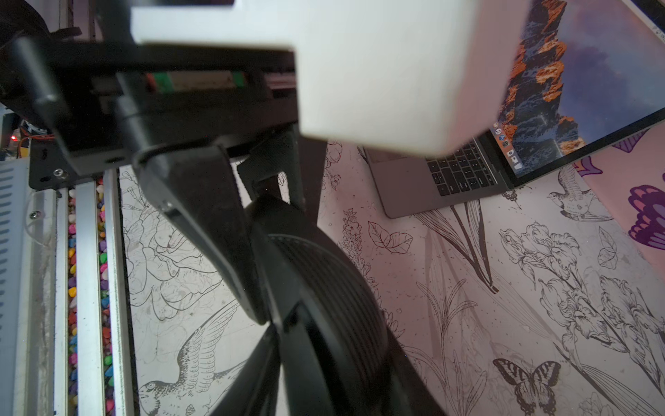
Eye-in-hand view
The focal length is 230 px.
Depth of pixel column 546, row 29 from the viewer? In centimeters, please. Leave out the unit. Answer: 32.7
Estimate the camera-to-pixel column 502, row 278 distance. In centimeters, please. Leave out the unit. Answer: 32.6
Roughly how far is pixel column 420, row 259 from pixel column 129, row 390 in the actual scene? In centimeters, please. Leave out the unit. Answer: 35.3
